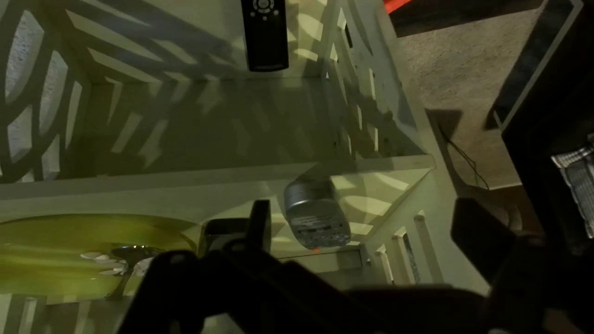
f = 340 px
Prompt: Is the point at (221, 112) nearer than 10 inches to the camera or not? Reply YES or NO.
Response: NO

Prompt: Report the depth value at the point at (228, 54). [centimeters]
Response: approx. 54 centimeters

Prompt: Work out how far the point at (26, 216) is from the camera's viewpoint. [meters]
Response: approx. 0.23 meters

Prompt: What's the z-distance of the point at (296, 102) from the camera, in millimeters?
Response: approx. 569 millimeters

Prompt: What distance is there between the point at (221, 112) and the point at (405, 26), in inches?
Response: approx. 15 inches

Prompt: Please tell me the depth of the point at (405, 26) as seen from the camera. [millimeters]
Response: approx. 633 millimeters

